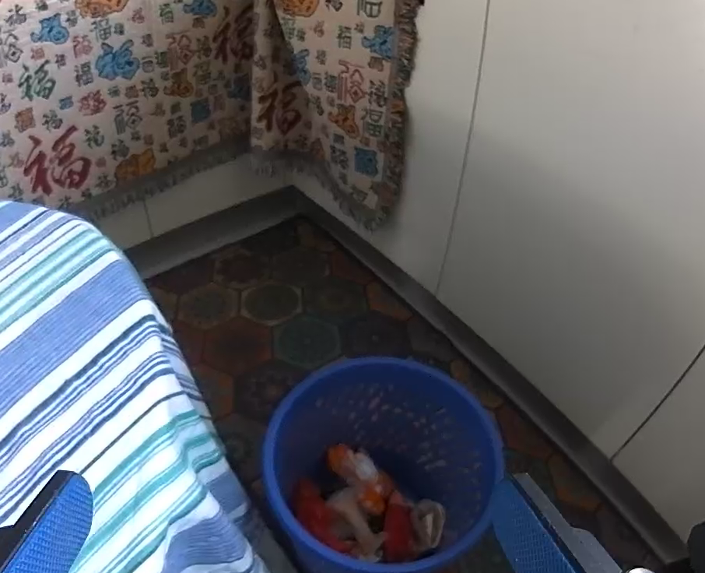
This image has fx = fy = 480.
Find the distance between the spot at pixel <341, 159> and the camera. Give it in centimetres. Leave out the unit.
84.3

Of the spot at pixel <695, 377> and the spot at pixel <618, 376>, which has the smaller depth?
spot at pixel <695, 377>

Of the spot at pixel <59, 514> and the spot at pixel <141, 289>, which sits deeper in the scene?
spot at pixel <141, 289>

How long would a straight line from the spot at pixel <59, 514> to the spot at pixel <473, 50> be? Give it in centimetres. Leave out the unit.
66.9

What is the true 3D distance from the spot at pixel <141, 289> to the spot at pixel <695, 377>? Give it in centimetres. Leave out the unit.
61.5

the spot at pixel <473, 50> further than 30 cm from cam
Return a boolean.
true

